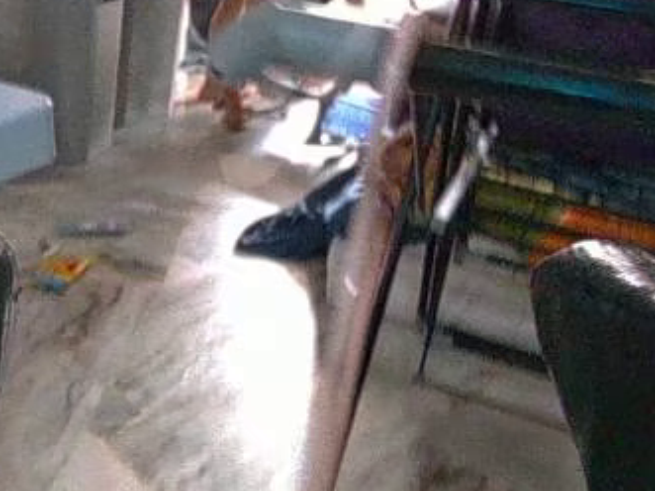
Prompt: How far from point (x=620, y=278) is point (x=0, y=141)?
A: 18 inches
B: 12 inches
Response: A

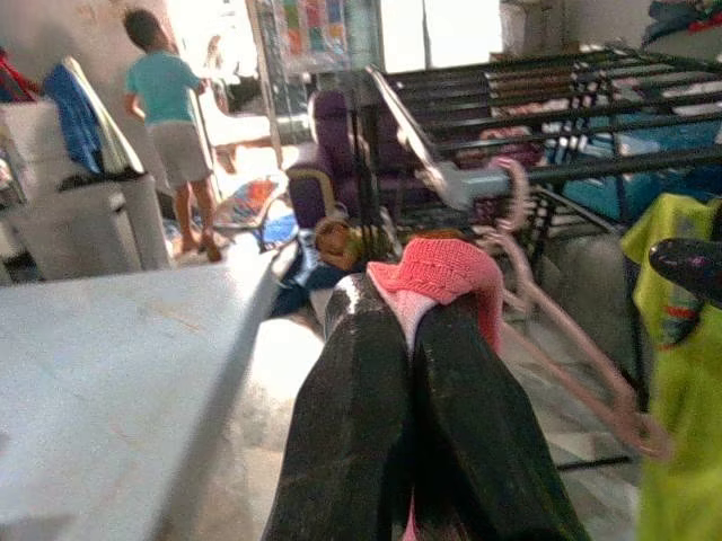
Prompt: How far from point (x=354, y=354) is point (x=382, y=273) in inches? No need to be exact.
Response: 1 inch

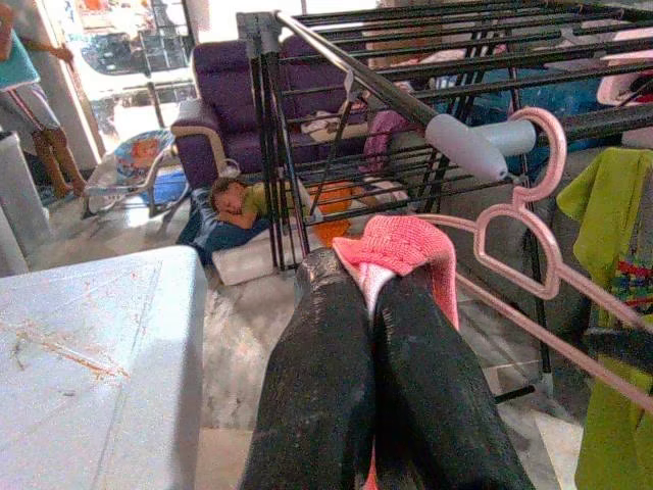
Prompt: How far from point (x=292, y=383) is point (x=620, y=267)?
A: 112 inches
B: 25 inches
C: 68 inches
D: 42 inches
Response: B

